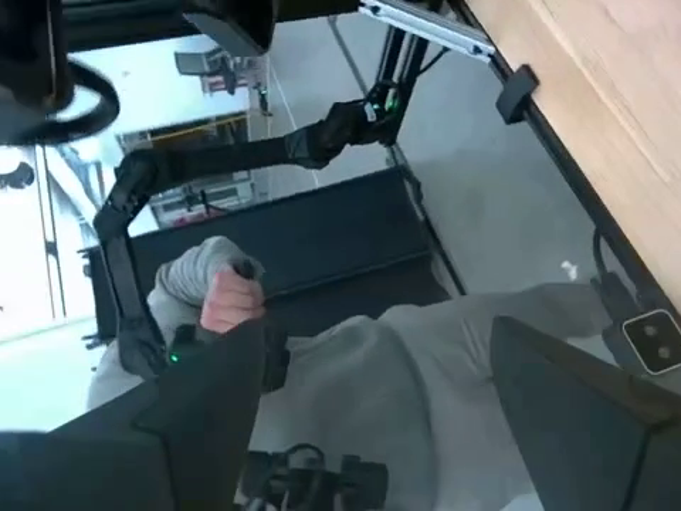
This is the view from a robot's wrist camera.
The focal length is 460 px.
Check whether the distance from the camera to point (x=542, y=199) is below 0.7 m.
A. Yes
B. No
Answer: B
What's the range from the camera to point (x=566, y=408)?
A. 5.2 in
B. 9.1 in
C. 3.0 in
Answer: C
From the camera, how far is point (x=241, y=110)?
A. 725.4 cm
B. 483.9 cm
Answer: B
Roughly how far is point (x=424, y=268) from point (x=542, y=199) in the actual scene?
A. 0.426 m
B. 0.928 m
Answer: B
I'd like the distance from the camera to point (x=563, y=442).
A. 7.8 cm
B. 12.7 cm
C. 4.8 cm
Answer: A
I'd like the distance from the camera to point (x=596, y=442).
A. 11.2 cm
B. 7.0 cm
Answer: B
